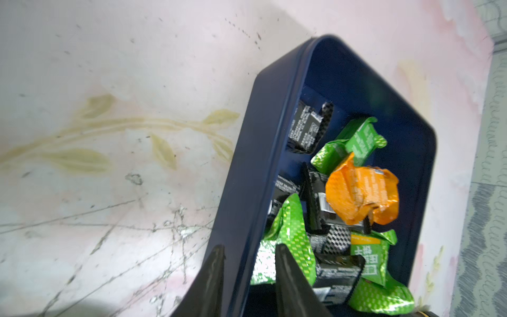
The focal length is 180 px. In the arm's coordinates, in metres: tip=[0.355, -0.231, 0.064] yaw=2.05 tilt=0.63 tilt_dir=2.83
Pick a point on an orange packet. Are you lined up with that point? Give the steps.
Orange packet: at (361, 189)
Going straight down, the gripper lands at: (249, 254)
Offset right in the image ≈ 0.119 m
Offset up in the image ≈ 0.017 m
Image right, in the arm's axes = (cos(yaw), sin(yaw)) = (cos(2.05), sin(2.05)) = (-0.461, 0.887)
Image up, in the arm's axes = (-sin(yaw), cos(yaw)) = (-0.887, -0.461)
Move = offset right · image right + offset up · image up = 0.119 · (-0.461, 0.887) + 0.017 · (-0.887, -0.461) = (-0.070, 0.098) m
Target = tip + move = (0.355, -0.231) + (-0.070, 0.098) = (0.285, -0.133) m
Distance to move = √((-0.070)² + 0.098²) = 0.120 m
Lined up (within 0.02 m)? 0.120 ≥ 0.02, so no
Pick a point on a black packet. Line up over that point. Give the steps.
Black packet: at (338, 269)
Going straight down, the gripper lands at: (249, 254)
Offset right in the image ≈ 0.096 m
Offset up in the image ≈ -0.048 m
Image right, in the arm's axes = (cos(yaw), sin(yaw)) = (cos(2.05), sin(2.05)) = (-0.461, 0.887)
Image up, in the arm's axes = (-sin(yaw), cos(yaw)) = (-0.887, -0.461)
Move = offset right · image right + offset up · image up = 0.096 · (-0.461, 0.887) + (-0.048) · (-0.887, -0.461) = (-0.002, 0.107) m
Target = tip + move = (0.355, -0.231) + (-0.002, 0.107) = (0.353, -0.124) m
Distance to move = √((-0.002)² + 0.107²) = 0.107 m
Lined up already (within 0.02 m)? 0.107 ≥ 0.02, so no
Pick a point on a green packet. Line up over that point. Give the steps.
Green packet: at (286, 232)
Going straight down, the gripper lands at: (249, 254)
Offset right in the image ≈ 0.041 m
Offset up in the image ≈ -0.006 m (measured in the arm's xy plane; from this camera angle, the point appears above the landing spot)
Image right, in the arm's axes = (cos(yaw), sin(yaw)) = (cos(2.05), sin(2.05)) = (-0.461, 0.887)
Image up, in the arm's axes = (-sin(yaw), cos(yaw)) = (-0.887, -0.461)
Move = offset right · image right + offset up · image up = 0.041 · (-0.461, 0.887) + (-0.006) · (-0.887, -0.461) = (-0.014, 0.039) m
Target = tip + move = (0.355, -0.231) + (-0.014, 0.039) = (0.341, -0.192) m
Distance to move = √((-0.014)² + 0.039²) = 0.041 m
Lined up already (within 0.02 m)? 0.041 ≥ 0.02, so no
